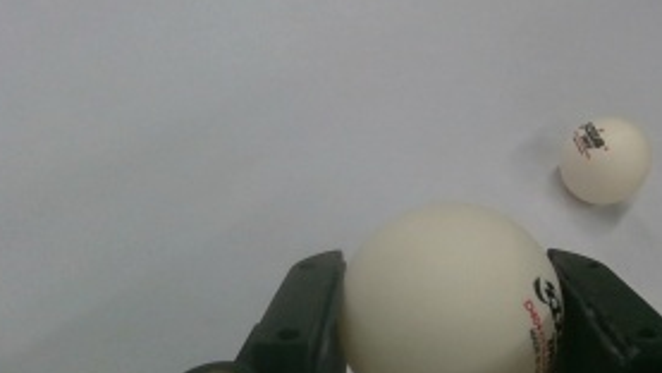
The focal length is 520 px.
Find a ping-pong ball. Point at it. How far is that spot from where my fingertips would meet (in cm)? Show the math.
Where the fingertips would meet: pixel (438, 295), depth ≈ 11.4 cm
Ping-pong ball: pixel (608, 154), depth ≈ 22.3 cm
Ahead = object depth − fingertip depth = 22.3 − 11.4 = 10.9 cm
Right of the fingertips ≈ 8.3 cm
Down from the fingertips ≈ -5.4 cm
Total distance = √(ahead² + right² + down²) = √(10.9² + 8.3² + (-5.4)²) = 14.7 cm
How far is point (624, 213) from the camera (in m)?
0.256
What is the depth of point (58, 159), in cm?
19.1
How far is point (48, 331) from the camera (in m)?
0.161
